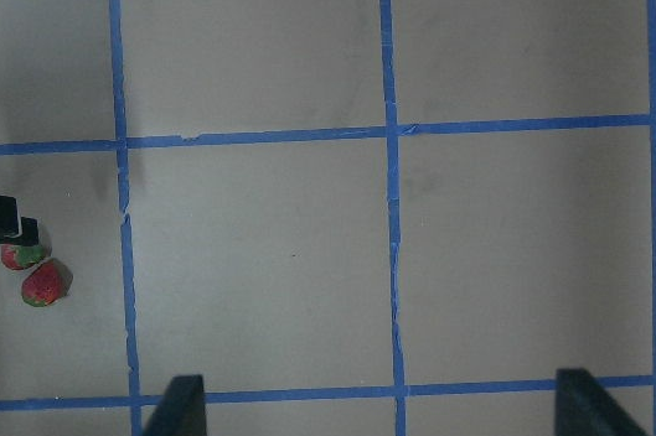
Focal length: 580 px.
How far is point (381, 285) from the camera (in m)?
0.525
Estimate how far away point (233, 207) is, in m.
0.522
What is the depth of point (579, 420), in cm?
13.1
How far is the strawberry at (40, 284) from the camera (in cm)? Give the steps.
True span ~ 3.0 cm
Endpoints: (34, 273), (51, 303)
Span in the image = sqrt((51 - 34)**2 + (303 - 273)**2) = 34 px
Depth = focal length * true span / span in the image = 580 * 3.0 / 34 = 51.2 cm
